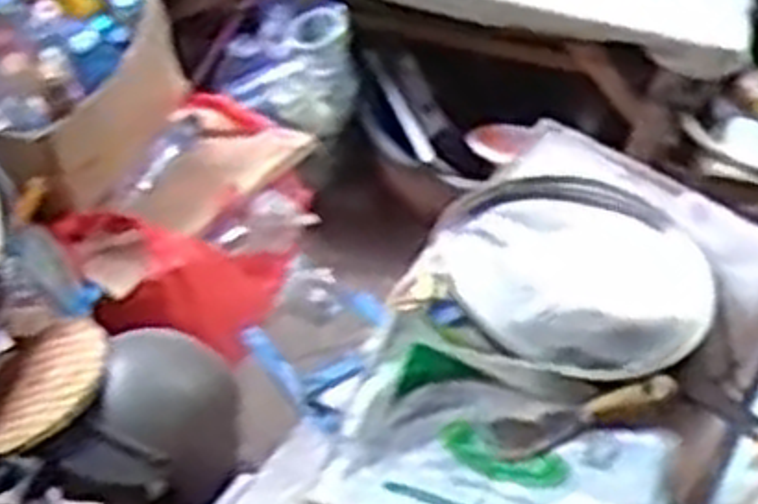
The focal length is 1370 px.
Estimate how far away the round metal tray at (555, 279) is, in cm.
139.9
